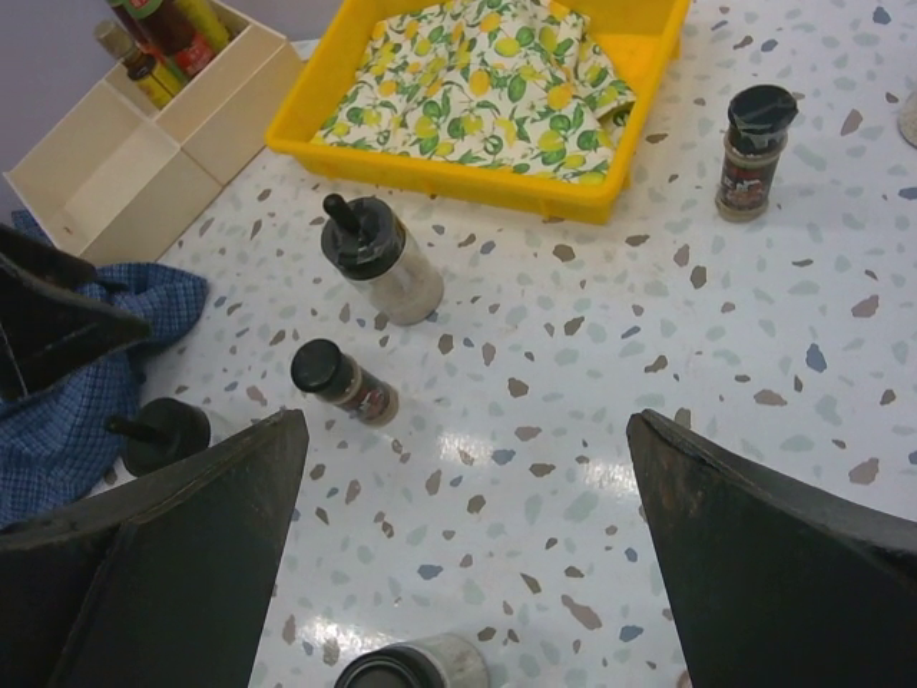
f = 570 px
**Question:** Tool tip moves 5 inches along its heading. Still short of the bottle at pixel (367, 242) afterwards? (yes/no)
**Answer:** yes

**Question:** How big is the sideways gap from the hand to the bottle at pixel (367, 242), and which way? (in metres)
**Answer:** left by 0.075 metres

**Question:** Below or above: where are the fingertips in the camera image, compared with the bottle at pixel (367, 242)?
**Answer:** below

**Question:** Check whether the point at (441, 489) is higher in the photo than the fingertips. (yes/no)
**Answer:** no

